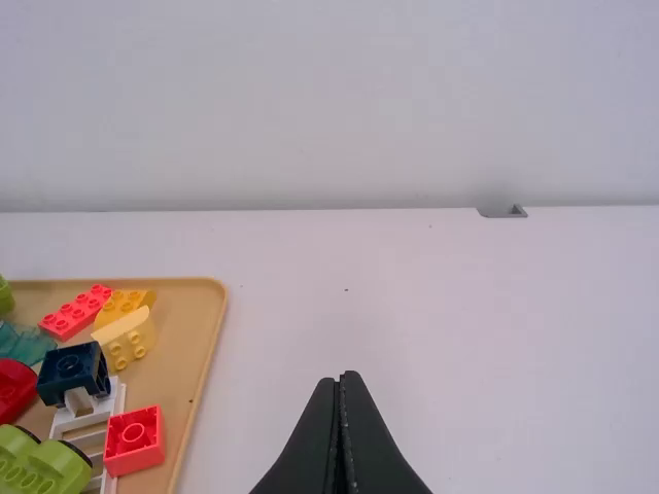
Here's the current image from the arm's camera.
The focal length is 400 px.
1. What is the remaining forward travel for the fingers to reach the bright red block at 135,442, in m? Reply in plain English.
Along where the gripper points, the separation between its tips and the bright red block at 135,442 is 0.10 m.
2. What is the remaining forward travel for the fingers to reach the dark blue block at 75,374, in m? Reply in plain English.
Along where the gripper points, the separation between its tips and the dark blue block at 75,374 is 0.13 m.
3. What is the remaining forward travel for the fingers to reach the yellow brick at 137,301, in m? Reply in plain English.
Along where the gripper points, the separation between its tips and the yellow brick at 137,301 is 0.24 m.
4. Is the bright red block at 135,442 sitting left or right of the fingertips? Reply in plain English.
Horizontally, the bright red block at 135,442 is offset from the gripper to the left.
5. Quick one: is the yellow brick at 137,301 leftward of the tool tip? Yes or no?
yes
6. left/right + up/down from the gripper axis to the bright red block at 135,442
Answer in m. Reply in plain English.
In the tool frame, pointing the fingers straight at the bright red block at 135,442 calls for a shift of 0.13 m to the left and 0.15 m down.
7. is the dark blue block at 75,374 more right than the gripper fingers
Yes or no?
no
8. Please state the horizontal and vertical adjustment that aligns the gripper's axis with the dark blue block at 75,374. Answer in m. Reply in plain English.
The sideways and vertical offset from the gripper's axis to the dark blue block at 75,374 is 0.17 m to the left and 0.11 m down.
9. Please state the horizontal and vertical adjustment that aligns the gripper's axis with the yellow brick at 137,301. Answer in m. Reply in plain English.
To line the gripper up with the yellow brick at 137,301 in its own frame, it should move 0.19 m to the left and 0.13 m down.
